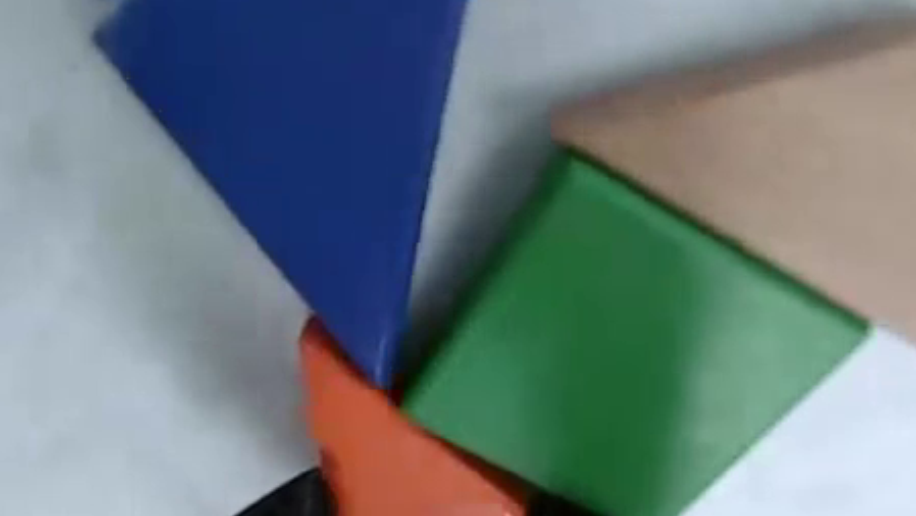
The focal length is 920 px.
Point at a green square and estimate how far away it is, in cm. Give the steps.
Pixel: (625, 351)
Edges: (482, 279), (755, 439)
Size in the image = √((755 - 482)² + (439 - 279)²) = 316 px
Actual size ≈ 3.5 cm
Depth = focal length × actual size / size in the image = 920 × 3.5 / 316 = 10.2 cm
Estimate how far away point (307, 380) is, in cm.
11.2
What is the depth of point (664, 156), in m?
0.09
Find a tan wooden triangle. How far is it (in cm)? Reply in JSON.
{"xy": [817, 149], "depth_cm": 8.4}
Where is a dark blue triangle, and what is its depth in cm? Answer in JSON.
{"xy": [290, 47], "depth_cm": 8.7}
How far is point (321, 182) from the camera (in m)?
0.09
